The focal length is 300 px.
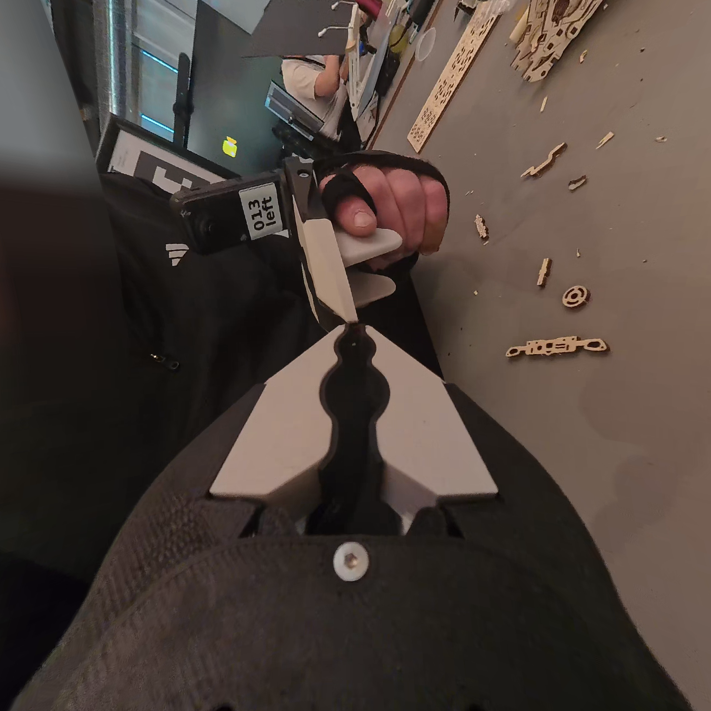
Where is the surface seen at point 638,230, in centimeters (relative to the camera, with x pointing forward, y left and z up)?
(15.5, -14.7, 6.5)

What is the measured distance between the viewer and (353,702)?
0.037 metres

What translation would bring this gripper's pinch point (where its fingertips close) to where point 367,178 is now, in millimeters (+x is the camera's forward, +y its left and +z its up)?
(43, -7, 102)

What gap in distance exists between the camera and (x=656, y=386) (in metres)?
0.131

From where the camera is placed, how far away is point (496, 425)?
0.081 metres

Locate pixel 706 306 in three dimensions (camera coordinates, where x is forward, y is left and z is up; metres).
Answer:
(0.124, -0.146, 0.020)

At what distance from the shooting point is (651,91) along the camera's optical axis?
0.169m

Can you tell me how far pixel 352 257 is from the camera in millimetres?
167

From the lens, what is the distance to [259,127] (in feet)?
10.253

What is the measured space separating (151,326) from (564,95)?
1.252 feet

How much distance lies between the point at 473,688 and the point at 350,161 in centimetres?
24.0

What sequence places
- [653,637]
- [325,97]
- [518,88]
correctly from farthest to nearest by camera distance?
[325,97] > [518,88] > [653,637]

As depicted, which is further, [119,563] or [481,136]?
[481,136]

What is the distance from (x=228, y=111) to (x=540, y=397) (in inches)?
159.66

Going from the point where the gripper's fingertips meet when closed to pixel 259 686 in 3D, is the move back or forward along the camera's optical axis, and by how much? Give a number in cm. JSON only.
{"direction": "back", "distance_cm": 11.5}

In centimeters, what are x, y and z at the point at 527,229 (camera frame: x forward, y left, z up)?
(22.0, -12.7, 9.3)

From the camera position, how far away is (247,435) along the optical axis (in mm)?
77

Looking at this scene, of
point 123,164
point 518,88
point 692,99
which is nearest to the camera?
point 692,99

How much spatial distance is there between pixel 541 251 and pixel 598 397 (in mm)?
107

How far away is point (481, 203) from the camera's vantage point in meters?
0.277

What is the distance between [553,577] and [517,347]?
0.165 meters

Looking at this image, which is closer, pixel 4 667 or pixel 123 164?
pixel 4 667

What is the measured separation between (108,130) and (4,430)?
0.795m

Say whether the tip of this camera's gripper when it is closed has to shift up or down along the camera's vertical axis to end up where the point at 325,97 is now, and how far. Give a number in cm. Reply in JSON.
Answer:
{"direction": "up", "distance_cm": 150.6}

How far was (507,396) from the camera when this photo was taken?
195 millimetres

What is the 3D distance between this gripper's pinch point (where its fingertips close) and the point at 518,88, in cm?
30.3

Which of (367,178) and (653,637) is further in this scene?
(367,178)
